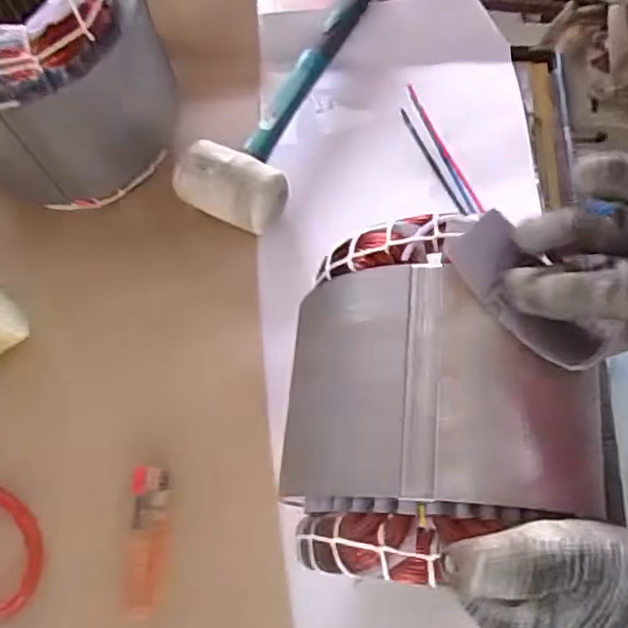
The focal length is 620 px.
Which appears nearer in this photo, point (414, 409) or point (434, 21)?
point (414, 409)

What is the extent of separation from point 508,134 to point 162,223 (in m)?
0.272

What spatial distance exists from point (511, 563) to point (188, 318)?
0.302m

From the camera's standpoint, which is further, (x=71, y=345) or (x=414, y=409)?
(x=71, y=345)

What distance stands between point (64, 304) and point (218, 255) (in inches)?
4.30

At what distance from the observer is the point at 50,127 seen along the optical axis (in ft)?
1.269

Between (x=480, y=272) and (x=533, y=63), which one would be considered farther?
(x=533, y=63)

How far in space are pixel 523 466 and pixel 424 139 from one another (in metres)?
0.300

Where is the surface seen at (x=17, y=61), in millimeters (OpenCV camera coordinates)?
(-152, -130, 342)

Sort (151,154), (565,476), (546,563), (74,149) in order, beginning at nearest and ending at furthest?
(546,563) < (565,476) < (74,149) < (151,154)

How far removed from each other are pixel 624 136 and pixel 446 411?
88.6 cm

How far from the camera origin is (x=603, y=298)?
0.233 m

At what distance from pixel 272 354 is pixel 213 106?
0.695 feet

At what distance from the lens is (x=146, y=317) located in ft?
1.492

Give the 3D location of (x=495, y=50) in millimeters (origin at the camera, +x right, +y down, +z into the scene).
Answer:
(149, -214, 500)

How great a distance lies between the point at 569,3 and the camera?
37.89 inches

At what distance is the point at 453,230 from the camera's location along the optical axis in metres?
0.288

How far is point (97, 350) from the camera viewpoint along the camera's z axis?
44.2 cm

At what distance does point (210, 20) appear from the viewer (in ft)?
1.632

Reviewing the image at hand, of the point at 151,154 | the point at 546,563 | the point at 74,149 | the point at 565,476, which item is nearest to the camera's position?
the point at 546,563

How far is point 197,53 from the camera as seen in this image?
1.647ft

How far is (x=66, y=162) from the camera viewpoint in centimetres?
41.4

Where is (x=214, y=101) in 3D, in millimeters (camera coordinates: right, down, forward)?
(-76, -167, 503)
